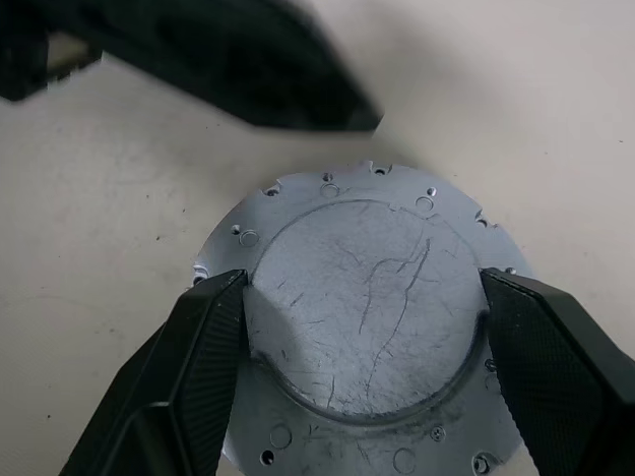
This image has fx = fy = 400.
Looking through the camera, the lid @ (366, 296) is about 9 cm away.
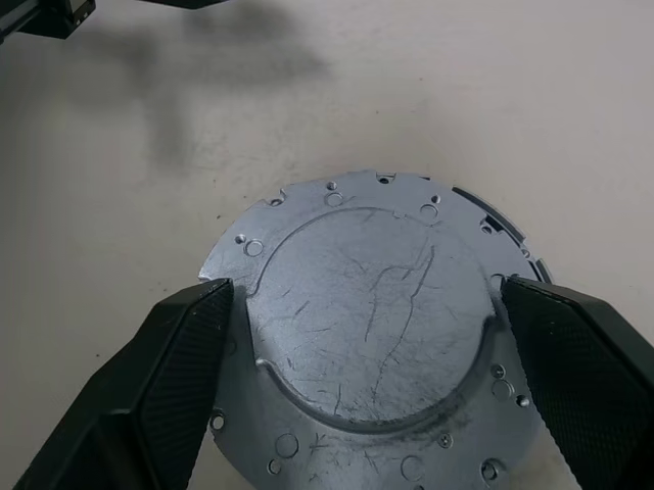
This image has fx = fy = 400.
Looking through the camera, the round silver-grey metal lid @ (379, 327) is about 9 cm away.
